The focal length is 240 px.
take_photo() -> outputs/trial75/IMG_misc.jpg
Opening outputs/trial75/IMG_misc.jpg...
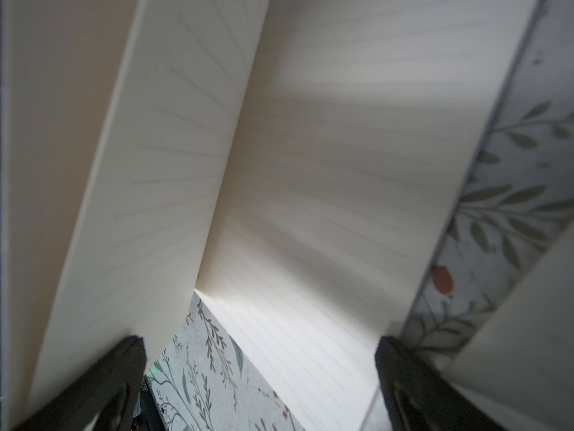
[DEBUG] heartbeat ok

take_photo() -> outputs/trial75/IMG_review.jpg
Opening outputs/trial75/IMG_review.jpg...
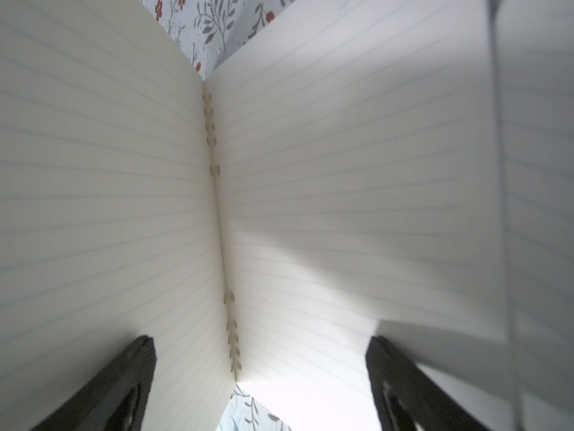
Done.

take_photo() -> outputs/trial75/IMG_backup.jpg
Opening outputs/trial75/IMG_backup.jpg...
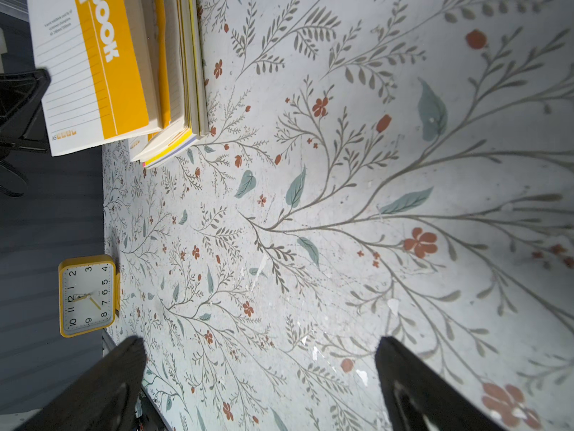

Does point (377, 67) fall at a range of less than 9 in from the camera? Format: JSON {"answer": true}
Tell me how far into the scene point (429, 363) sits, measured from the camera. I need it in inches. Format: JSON {"answer_in": 5.7}
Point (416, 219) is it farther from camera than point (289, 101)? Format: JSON {"answer": false}
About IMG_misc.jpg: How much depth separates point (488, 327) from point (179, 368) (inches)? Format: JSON {"answer_in": 5.8}
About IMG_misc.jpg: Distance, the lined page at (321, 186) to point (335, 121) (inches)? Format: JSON {"answer_in": 1.2}
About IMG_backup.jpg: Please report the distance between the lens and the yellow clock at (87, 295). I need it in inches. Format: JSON {"answer_in": 18.6}
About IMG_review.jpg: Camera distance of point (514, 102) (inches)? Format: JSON {"answer_in": 2.9}
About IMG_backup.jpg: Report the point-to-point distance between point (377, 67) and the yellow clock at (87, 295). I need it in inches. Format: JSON {"answer_in": 24.6}
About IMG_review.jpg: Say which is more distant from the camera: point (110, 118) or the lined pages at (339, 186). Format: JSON {"answer": "lined pages at (339, 186)"}
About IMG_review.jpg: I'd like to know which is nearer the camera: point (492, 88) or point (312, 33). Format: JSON {"answer": "point (492, 88)"}
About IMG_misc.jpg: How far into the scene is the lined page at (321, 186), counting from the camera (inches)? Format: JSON {"answer_in": 4.9}
